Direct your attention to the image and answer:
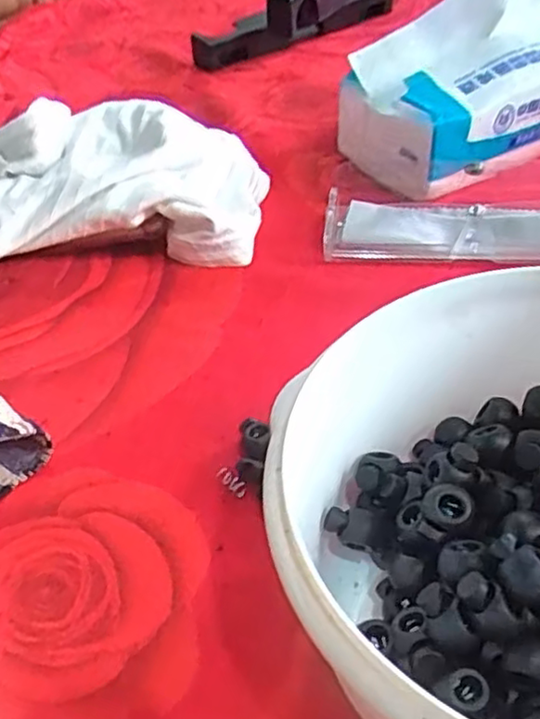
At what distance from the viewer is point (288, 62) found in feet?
1.93

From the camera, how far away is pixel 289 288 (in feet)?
1.19

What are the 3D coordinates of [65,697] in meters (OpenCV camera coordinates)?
(-0.067, 0.110, 0.212)

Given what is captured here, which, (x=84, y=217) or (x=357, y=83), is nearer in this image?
(x=84, y=217)

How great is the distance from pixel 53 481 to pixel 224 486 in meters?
0.07

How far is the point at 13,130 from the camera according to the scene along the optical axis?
1.329 feet

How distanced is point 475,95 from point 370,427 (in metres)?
0.23

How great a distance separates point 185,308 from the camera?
14.23 inches

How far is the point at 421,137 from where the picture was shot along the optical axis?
38.2cm

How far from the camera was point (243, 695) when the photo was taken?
207 millimetres

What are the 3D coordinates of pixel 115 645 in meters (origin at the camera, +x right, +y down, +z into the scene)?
(-0.053, 0.098, 0.224)

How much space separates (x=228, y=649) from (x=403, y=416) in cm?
10.5

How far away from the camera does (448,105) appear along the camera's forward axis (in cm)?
37.5

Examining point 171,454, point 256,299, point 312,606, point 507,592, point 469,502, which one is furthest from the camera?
point 256,299

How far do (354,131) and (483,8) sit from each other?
3.60 inches

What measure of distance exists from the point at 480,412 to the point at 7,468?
19.3 cm

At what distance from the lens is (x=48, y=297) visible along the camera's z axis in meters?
0.38

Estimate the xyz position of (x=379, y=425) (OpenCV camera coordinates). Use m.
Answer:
(0.041, 0.025, 0.252)

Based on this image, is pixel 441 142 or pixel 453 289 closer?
pixel 453 289

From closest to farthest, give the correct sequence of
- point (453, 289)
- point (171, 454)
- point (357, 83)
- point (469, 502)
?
1. point (469, 502)
2. point (453, 289)
3. point (171, 454)
4. point (357, 83)

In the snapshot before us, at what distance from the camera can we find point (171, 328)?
350 mm

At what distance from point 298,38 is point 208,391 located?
1.465ft

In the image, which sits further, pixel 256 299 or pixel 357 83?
pixel 357 83
